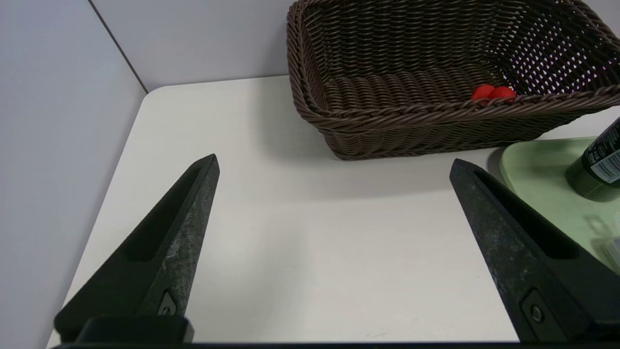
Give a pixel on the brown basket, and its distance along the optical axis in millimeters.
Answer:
(339, 120), 249 millimeters

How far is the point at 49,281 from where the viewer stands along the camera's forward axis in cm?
27.7

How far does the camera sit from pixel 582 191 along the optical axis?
29.6 cm

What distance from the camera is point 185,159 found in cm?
36.9

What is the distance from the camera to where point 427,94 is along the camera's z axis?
0.39 meters

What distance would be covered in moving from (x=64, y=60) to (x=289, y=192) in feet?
0.87

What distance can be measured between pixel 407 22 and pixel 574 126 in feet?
0.73

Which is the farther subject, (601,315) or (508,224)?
(508,224)

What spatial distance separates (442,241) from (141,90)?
1.442 feet

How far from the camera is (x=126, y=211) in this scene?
1.099 ft

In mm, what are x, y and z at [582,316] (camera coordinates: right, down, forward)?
(55, 28, 61)

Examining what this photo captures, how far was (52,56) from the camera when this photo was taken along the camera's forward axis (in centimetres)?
29.8

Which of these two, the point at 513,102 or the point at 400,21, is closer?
the point at 513,102

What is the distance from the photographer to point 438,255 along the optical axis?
0.28 meters

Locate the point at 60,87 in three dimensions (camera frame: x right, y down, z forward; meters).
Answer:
(-0.243, -0.084, 0.305)

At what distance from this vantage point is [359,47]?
1.282 ft

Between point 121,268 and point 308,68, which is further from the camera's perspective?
point 308,68

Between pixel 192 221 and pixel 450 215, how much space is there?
0.901ft
